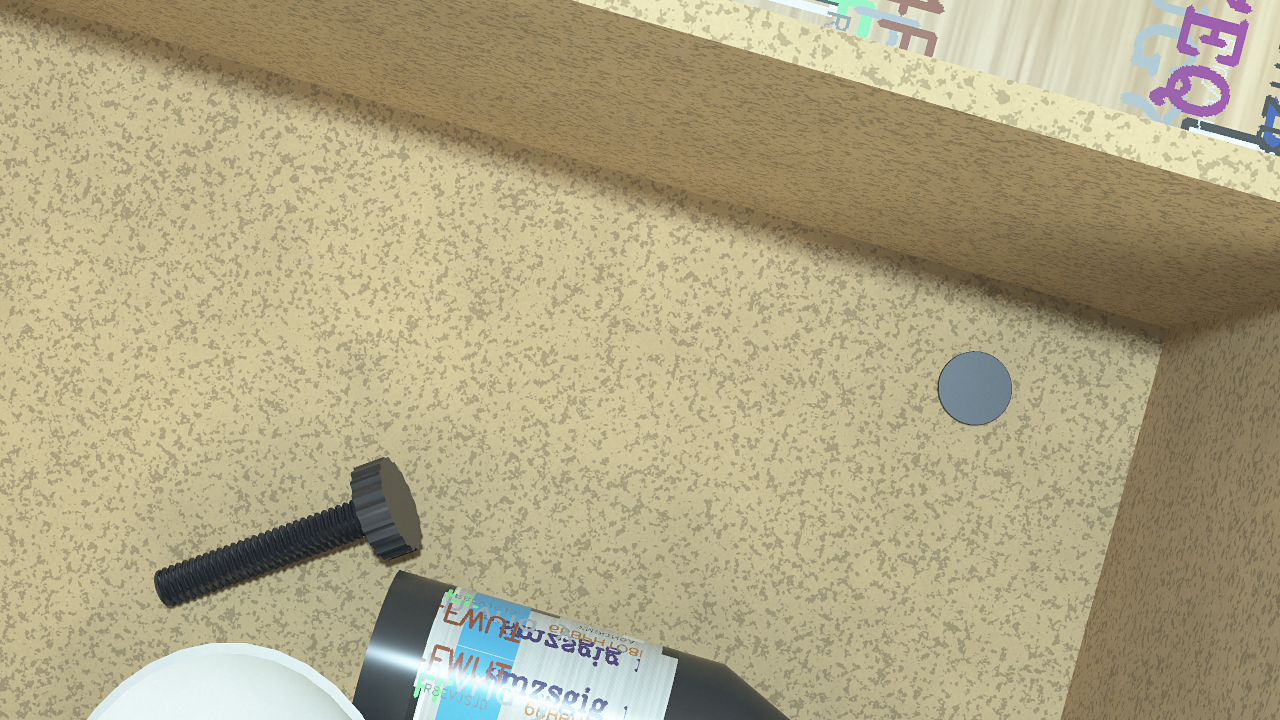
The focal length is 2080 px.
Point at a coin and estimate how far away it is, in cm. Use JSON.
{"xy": [974, 388], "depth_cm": 62.0}
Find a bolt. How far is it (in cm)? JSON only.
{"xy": [363, 516], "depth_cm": 58.9}
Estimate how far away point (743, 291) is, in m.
0.624
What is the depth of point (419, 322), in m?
0.623
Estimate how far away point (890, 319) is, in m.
0.624
